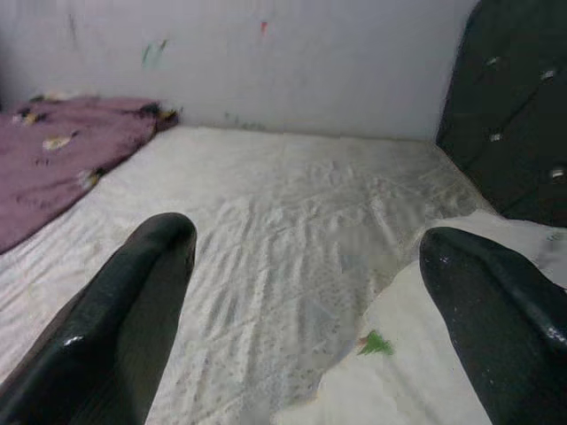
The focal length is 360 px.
1. So how far away from us is the surface at (260, 250) in this picture? Use a full sentence.
Along the camera's viewing axis, the surface at (260, 250) is 778 millimetres out.
2. Compute the depth difference, the surface at (42, 250) minus the surface at (509, 354). Use a full sentence.
Compared with the surface at (509, 354), the surface at (42, 250) is farther from the lens by 679 millimetres.
3. Say how far the surface at (254, 211) is from the surface at (260, 250). Use a full sentence.
The distance separating the surface at (254, 211) and the surface at (260, 250) is roughly 163 millimetres.
